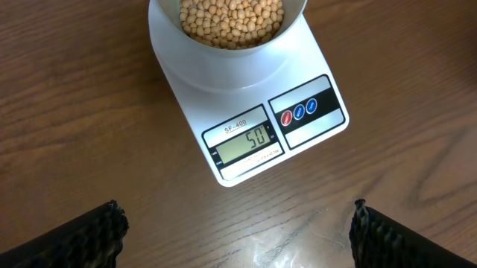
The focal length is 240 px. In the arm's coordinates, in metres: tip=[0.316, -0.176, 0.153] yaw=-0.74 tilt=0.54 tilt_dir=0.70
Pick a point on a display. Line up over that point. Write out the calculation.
Display: pixel (254, 138)
Where the gripper would land: (227, 180)
Offset right in the picture ≈ 0.027 m
Offset up in the picture ≈ 0.041 m
Picture right, in the arm's axes = (cos(yaw), sin(yaw)) = (cos(-0.74), sin(-0.74)) = (0.738, -0.674)
Picture up, in the arm's axes = (-sin(yaw), cos(yaw)) = (0.674, 0.738)
Move = offset right × picture right + offset up × picture up = 0.027 × (0.738, -0.674) + 0.041 × (0.674, 0.738) = (0.048, 0.012) m
Goal = tip + move = (0.316, -0.176) + (0.048, 0.012) = (0.364, -0.164) m
Length of the move = √(0.048² + 0.012²) = 0.049 m
Lined up to begin with (within 0.02 m)? 0.049 ≥ 0.02, so no
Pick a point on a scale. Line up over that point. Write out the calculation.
Scale: pixel (261, 100)
Where the gripper would land: (227, 180)
Offset right in the picture ≈ 0.032 m
Offset up in the picture ≈ 0.078 m
Picture right, in the arm's axes = (cos(yaw), sin(yaw)) = (cos(-0.74), sin(-0.74)) = (0.738, -0.674)
Picture up, in the arm's axes = (-sin(yaw), cos(yaw)) = (0.674, 0.738)
Move = offset right × picture right + offset up × picture up = 0.032 × (0.738, -0.674) + 0.078 × (0.674, 0.738) = (0.076, 0.036) m
Goal = tip + move = (0.316, -0.176) + (0.076, 0.036) = (0.392, -0.140) m
Length of the move = √(0.076² + 0.036²) = 0.084 m
Lined up to begin with (within 0.02 m)? 0.084 ≥ 0.02, so no
